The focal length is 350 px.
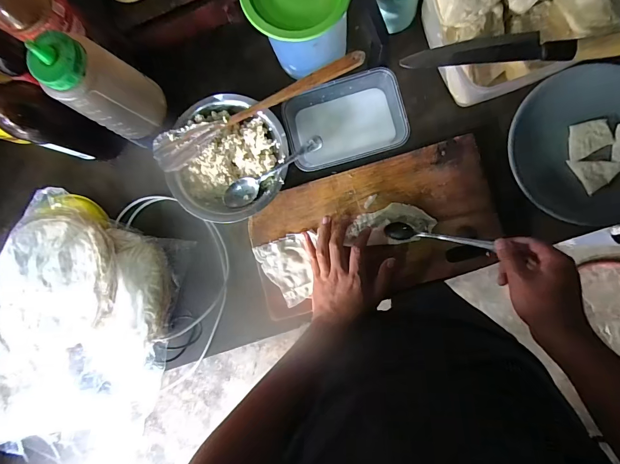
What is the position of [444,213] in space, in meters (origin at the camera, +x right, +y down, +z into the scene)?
(0.198, -0.027, 0.510)

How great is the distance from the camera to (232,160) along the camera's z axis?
53.2 centimetres

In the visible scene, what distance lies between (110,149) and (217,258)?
10.03 inches

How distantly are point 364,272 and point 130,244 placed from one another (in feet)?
1.192

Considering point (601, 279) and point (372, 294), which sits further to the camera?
point (601, 279)

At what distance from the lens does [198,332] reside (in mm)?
562

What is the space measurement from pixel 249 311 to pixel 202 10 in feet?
1.498

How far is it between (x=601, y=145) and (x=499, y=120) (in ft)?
0.472

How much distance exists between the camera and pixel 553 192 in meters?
0.495

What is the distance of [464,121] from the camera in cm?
51.4

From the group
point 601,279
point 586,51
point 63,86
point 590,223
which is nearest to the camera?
point 63,86

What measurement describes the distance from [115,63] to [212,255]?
295 millimetres

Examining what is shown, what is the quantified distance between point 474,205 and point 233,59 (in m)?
0.435

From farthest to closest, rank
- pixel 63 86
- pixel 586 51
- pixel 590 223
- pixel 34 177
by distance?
pixel 34 177 → pixel 590 223 → pixel 586 51 → pixel 63 86

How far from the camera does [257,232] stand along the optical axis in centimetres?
53.5

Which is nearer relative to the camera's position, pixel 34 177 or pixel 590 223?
pixel 590 223

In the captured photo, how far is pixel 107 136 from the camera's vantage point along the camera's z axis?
1.856ft

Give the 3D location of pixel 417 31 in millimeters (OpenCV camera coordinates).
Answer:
(163, -304, 525)

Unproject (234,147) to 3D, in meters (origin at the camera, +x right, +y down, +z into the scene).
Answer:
(-0.114, -0.129, 0.526)

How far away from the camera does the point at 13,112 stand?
16.57 inches

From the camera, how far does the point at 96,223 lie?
56.2 centimetres

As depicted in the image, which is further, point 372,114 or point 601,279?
point 601,279

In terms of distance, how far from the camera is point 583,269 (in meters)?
1.254
